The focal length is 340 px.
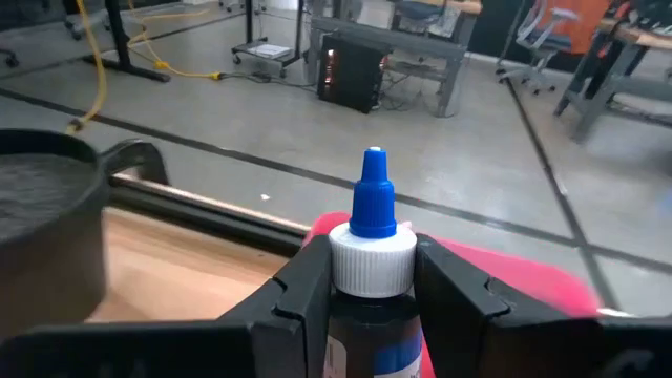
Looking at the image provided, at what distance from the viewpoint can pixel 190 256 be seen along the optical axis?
10.82 inches

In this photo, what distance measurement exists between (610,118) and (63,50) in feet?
16.422

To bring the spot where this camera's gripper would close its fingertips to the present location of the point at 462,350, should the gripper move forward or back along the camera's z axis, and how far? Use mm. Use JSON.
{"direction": "back", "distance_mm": 41}

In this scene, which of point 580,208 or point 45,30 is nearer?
point 580,208

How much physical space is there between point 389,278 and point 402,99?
3031mm

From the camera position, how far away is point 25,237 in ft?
0.503

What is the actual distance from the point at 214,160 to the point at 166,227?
166.2 cm

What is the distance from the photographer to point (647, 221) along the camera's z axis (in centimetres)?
202.2

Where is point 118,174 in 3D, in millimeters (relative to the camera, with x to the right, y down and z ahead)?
(-204, -15, 308)

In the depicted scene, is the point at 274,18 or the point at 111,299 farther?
the point at 274,18

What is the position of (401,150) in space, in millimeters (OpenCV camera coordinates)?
(400, -266, 2255)

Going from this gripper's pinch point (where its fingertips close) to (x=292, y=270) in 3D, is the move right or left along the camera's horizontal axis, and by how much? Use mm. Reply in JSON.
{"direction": "left", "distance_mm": 22}

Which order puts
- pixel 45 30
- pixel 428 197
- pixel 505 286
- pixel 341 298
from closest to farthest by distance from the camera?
pixel 505 286 → pixel 341 298 → pixel 428 197 → pixel 45 30

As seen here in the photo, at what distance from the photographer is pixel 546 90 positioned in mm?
3822

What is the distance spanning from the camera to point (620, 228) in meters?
1.921

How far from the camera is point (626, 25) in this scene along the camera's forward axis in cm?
265.6

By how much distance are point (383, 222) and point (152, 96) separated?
8.833 feet

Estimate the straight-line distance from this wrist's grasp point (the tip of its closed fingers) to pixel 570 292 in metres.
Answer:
0.189

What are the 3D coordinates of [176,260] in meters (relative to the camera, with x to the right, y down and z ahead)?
(-0.131, 0.056, 0.269)

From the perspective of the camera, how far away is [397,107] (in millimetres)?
2817

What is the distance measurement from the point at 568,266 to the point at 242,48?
2.838 metres

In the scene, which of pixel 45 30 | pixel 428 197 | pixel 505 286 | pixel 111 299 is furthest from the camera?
pixel 45 30

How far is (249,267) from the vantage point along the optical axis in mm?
275

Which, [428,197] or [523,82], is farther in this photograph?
[523,82]

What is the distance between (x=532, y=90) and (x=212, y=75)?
3.353 meters

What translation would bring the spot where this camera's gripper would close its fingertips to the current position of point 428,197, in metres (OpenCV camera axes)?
(0.474, 0.020, 1.771)

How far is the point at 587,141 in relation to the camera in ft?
9.391
